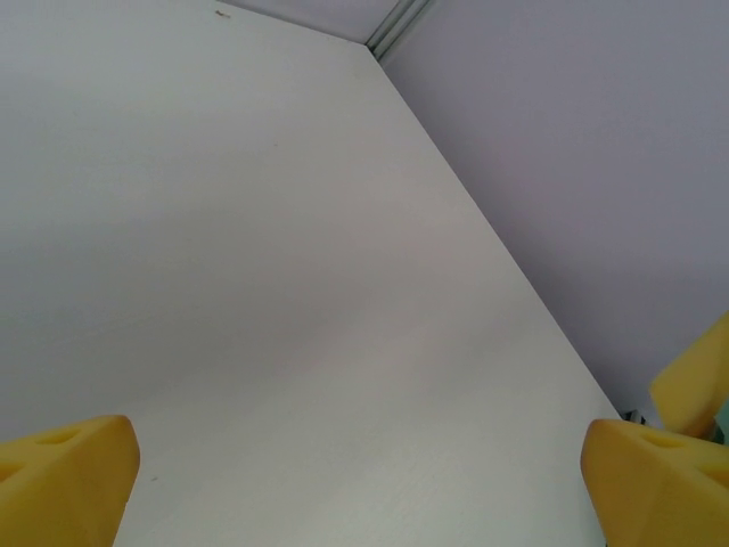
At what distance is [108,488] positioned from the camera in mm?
84

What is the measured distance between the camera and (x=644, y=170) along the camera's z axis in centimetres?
60.6

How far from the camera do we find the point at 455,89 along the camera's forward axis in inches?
29.09

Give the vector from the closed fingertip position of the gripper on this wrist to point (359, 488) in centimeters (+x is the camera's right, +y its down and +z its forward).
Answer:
(-0.3, 10.6, 19.9)

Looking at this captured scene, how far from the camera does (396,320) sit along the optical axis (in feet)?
1.340

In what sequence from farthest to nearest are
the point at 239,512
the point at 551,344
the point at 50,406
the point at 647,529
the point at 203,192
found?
the point at 551,344 → the point at 203,192 → the point at 239,512 → the point at 50,406 → the point at 647,529

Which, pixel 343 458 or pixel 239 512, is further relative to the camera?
pixel 343 458

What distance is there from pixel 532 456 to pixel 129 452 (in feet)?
1.431

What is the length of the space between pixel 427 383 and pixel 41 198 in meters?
0.311

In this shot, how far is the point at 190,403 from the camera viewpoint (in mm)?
248

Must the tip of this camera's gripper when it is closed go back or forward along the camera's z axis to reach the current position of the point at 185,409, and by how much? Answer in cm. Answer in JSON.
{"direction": "forward", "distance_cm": 15.2}

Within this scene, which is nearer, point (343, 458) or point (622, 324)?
point (343, 458)

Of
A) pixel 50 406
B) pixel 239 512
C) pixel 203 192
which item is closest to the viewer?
pixel 50 406

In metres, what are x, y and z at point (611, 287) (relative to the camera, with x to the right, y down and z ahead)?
(0.375, 0.021, 0.664)

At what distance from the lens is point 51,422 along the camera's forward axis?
0.664ft

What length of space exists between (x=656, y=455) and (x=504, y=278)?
0.560 m

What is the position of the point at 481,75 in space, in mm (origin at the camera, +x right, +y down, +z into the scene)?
(192, -315, 708)

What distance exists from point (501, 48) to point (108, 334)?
68.0 cm

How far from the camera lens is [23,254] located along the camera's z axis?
231 millimetres

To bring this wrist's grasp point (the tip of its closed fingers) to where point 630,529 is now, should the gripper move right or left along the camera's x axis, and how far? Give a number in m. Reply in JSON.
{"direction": "right", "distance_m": 0.046}

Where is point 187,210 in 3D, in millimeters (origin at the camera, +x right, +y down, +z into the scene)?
(-123, -45, 316)

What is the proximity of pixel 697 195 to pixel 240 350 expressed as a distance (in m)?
0.612

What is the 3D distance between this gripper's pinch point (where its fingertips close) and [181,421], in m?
0.183

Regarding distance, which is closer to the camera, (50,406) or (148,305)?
(50,406)

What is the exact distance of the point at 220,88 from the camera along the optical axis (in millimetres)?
413

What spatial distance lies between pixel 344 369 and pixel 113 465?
10.09 inches

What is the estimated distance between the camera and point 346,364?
34.1 cm
